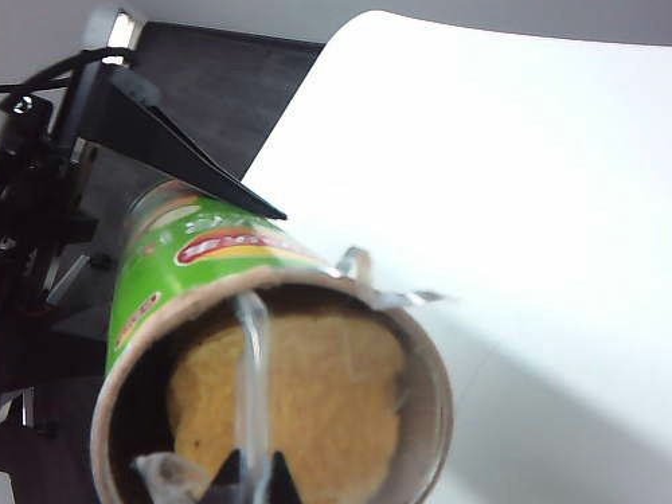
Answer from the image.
What is the distance between the camera and the spot at pixel 557,463?
29 centimeters from the camera.
What is the distance between the camera and the spot at pixel 631,403?
28 centimeters from the camera.
What is the distance between the camera and the spot at pixel 620,127?
35 centimeters from the camera.
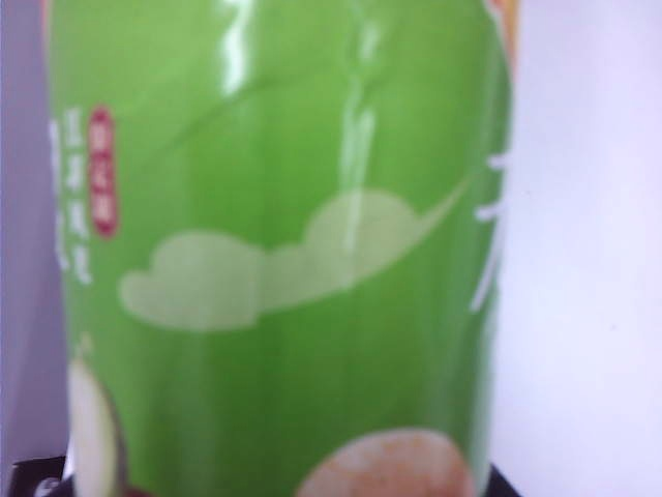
What is the distance between the camera and the spot at pixel 634,369?
23 centimeters from the camera.
What is the distance between the camera and the spot at pixel 537,401?
24 centimeters from the camera.
What is the distance between the camera and the spot at pixel 560,405?
24 centimeters from the camera.
